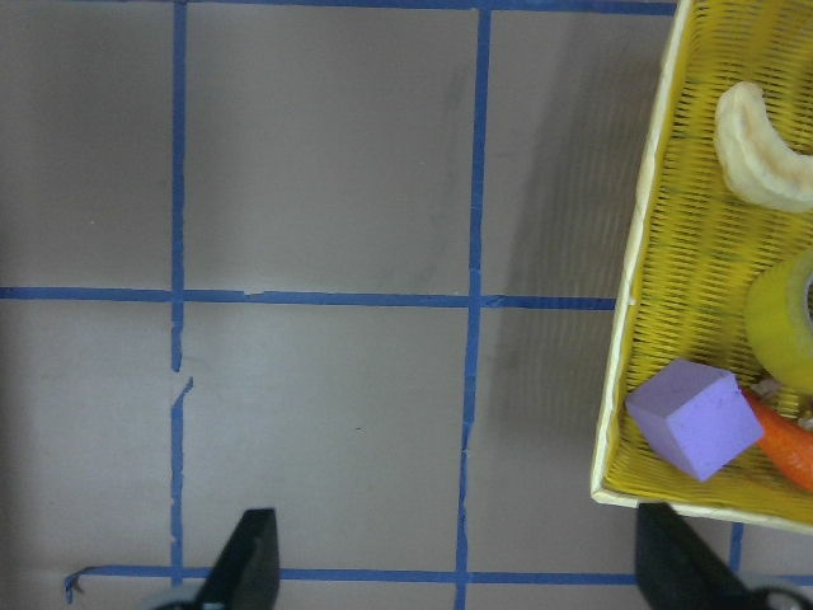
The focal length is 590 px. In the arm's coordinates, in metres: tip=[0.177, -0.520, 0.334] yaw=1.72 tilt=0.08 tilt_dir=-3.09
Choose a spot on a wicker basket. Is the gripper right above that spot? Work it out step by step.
Wicker basket: pixel (699, 247)
Where the gripper would land: (422, 367)
Offset right in the image ≈ 0.228 m
Offset up in the image ≈ 0.096 m
Image right, in the arm's axes = (cos(yaw), sin(yaw)) = (cos(1.72), sin(1.72)) = (-0.149, 0.989)
Image up, in the arm's axes = (-sin(yaw), cos(yaw)) = (-0.989, -0.149)
Move = offset right × image right + offset up × image up = 0.228 × (-0.149, 0.989) + 0.096 × (-0.989, -0.149) = (-0.129, 0.211) m
Target = tip + move = (0.177, -0.520) + (-0.129, 0.211) = (0.048, -0.309) m
Distance to move = √((-0.129)² + 0.211²) = 0.247 m
Lined up (within 0.02 m)? 0.247 ≥ 0.02, so no
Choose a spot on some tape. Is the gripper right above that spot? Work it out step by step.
Tape: pixel (778, 305)
Where the gripper would land: (422, 367)
Offset right in the image ≈ 0.260 m
Offset up in the image ≈ 0.049 m
Image right, in the arm's axes = (cos(yaw), sin(yaw)) = (cos(1.72), sin(1.72)) = (-0.149, 0.989)
Image up, in the arm's axes = (-sin(yaw), cos(yaw)) = (-0.989, -0.149)
Move = offset right × image right + offset up × image up = 0.260 × (-0.149, 0.989) + 0.049 × (-0.989, -0.149) = (-0.087, 0.250) m
Target = tip + move = (0.177, -0.520) + (-0.087, 0.250) = (0.090, -0.270) m
Distance to move = √((-0.087)² + 0.250²) = 0.265 m
Lined up (within 0.02 m)? 0.265 ≥ 0.02, so no
